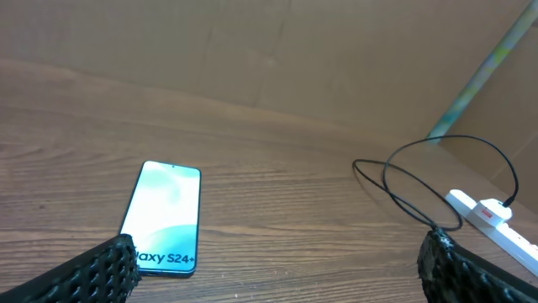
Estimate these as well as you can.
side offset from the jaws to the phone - Left: 11.2 cm
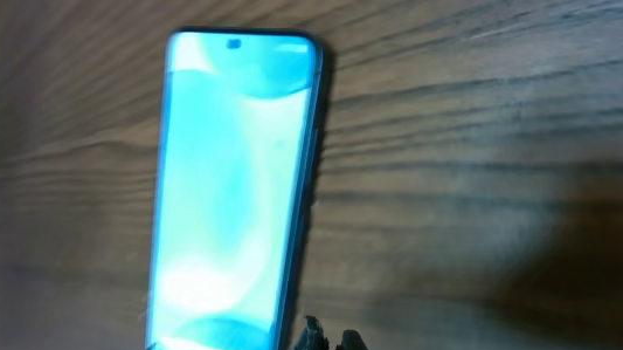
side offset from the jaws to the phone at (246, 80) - Left: 3.3 cm
